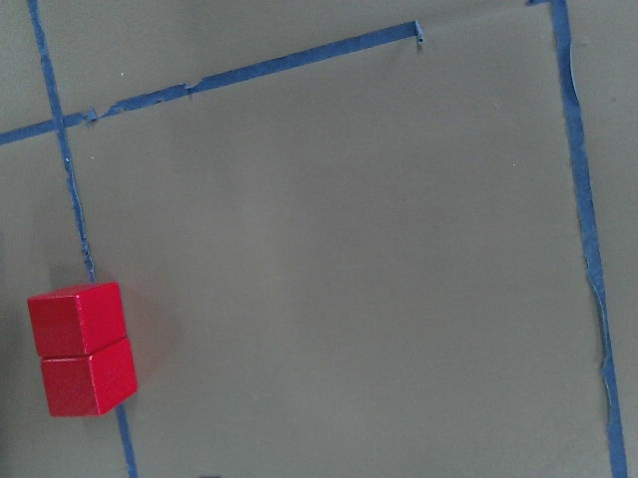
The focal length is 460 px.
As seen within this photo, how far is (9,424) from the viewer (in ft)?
1.466

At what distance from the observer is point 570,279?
1.041 ft

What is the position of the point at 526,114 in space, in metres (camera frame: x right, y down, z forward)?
(0.140, -0.084, 0.313)

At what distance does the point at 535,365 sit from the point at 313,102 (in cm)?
25.1

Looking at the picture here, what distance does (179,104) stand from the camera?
37.0cm

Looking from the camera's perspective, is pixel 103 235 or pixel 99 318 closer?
pixel 99 318

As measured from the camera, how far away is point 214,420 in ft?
1.293

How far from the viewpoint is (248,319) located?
37.7 cm

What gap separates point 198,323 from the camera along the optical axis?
38.7cm

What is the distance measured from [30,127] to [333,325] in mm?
316

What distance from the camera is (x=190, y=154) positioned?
0.372m

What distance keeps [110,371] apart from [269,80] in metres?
0.268

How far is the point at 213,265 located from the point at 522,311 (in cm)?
23.9

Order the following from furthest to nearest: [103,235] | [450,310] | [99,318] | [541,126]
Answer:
[103,235]
[99,318]
[450,310]
[541,126]

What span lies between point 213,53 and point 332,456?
0.334 metres

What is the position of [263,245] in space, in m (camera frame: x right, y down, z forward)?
(-0.045, 0.006, 0.367)

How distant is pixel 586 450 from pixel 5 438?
0.516 m

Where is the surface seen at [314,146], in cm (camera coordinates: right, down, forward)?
(-0.4, -6.9, 34.9)

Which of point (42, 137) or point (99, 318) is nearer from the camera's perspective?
point (99, 318)

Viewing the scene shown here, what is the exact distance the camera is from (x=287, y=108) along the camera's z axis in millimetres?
350

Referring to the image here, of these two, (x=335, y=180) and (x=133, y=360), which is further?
(x=133, y=360)

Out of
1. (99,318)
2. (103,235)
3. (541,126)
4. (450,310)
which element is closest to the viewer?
(541,126)

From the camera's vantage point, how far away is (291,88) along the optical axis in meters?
0.348
